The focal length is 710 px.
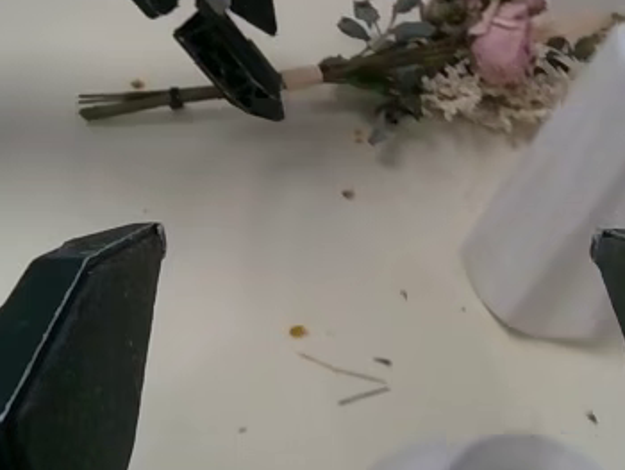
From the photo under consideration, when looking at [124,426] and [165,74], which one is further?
[165,74]

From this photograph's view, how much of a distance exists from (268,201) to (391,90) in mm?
102

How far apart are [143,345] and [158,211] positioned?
0.273m

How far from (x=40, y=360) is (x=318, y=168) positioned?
0.337 m

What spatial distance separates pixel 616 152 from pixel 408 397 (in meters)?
0.138

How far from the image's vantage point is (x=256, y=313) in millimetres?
334

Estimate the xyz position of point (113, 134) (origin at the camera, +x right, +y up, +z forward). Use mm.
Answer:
(-110, 56, 390)

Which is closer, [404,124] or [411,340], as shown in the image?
[411,340]

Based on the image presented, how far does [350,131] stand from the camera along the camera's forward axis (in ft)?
1.379

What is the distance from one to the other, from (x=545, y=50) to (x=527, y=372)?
0.210 m

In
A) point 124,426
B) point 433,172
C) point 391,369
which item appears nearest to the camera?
point 124,426

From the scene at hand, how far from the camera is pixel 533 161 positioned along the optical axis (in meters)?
0.302

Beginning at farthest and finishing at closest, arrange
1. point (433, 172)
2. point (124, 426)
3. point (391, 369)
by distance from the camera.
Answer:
point (433, 172) > point (391, 369) > point (124, 426)

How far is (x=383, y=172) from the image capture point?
404mm

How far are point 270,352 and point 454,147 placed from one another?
0.598 feet

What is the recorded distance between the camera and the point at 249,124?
411mm

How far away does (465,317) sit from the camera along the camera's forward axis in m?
0.352

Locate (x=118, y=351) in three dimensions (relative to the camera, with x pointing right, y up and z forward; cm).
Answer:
(-2.3, -1.3, 8.4)

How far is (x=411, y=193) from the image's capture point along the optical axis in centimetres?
39.8

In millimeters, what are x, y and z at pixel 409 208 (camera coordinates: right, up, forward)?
(54, 15, 391)

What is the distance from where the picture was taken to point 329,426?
30.6 cm

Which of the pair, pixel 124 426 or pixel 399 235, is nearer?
pixel 124 426

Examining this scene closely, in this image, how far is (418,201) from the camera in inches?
15.55
